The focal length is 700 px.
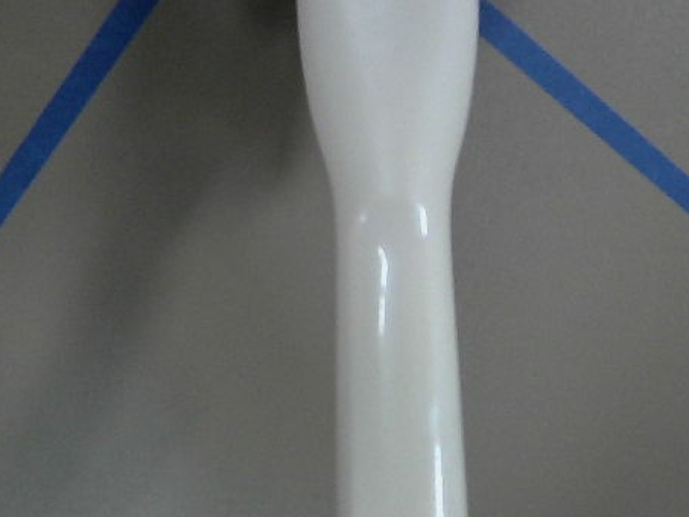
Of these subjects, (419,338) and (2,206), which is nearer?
(419,338)

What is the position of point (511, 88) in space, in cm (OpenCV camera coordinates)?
(5.7, -5.8, 24.1)

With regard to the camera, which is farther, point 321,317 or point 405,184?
point 321,317

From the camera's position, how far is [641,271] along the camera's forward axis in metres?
0.267

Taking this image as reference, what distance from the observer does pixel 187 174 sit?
242 millimetres

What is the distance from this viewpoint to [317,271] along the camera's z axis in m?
0.257

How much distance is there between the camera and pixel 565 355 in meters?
0.277

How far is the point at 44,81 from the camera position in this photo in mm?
228

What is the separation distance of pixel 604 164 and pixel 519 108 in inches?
1.52

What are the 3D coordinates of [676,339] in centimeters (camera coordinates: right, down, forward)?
(13.0, 3.2, 27.8)

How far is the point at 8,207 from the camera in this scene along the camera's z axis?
241mm

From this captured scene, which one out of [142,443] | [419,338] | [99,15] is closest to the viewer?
[419,338]

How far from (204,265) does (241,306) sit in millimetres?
21

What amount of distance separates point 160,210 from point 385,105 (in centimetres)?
13.6

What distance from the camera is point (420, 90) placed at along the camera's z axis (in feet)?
0.431

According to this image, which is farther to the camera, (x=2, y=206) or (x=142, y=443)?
(x=142, y=443)

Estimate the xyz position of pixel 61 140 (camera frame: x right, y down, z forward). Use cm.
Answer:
(-9.5, -4.0, 23.5)

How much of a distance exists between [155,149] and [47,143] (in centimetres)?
3.6

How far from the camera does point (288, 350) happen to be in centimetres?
26.7

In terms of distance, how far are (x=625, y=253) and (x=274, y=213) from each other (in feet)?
0.432

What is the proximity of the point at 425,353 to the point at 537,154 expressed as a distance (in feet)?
0.473

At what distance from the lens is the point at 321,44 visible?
0.444ft

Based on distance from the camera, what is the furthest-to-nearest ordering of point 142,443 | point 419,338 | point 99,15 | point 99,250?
point 142,443, point 99,250, point 99,15, point 419,338
